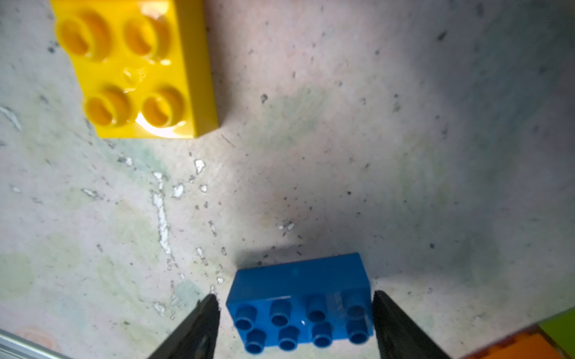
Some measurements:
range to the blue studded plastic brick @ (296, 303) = 8.7cm
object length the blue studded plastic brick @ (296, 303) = 6.1cm
